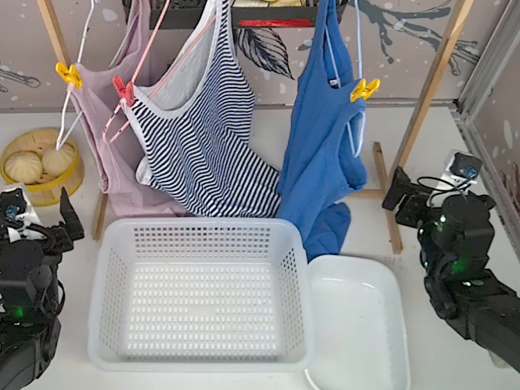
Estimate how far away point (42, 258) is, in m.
0.656
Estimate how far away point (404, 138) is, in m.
0.936
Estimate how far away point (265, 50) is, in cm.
119.7
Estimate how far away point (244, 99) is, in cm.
100.4
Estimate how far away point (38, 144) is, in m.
1.142
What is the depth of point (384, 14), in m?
1.129
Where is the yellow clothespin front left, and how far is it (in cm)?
(74, 77), 64.9 cm
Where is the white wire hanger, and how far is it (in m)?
(61, 136), 0.643 m
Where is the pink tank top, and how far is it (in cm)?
(111, 122), 67.4 cm
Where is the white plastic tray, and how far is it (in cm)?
(360, 297), 92.1 cm
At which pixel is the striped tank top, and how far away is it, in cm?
(193, 106), 85.6 cm
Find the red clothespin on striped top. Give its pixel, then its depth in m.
(128, 94), 0.671 m
